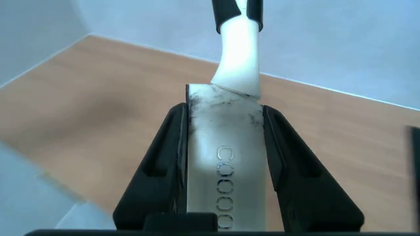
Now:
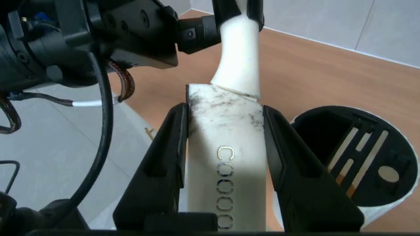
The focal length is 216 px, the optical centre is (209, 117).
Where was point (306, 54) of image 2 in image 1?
[201, 74]
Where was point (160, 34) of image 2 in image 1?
out of view
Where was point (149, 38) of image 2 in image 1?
out of view
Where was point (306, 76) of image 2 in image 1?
hidden
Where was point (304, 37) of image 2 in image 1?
[197, 59]
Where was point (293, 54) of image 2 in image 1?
[189, 76]
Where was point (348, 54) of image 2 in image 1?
hidden
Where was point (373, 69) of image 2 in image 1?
hidden
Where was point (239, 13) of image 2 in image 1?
moved
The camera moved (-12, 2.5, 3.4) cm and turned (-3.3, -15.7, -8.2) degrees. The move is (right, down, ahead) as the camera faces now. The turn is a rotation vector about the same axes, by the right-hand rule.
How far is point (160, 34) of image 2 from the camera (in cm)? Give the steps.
Same point in image 1: out of view, so can't triangulate
Estimated depth ≈ 21.9 cm
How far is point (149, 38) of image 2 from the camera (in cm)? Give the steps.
Same point in image 1: out of view, so can't triangulate
Estimated depth ≈ 19.8 cm
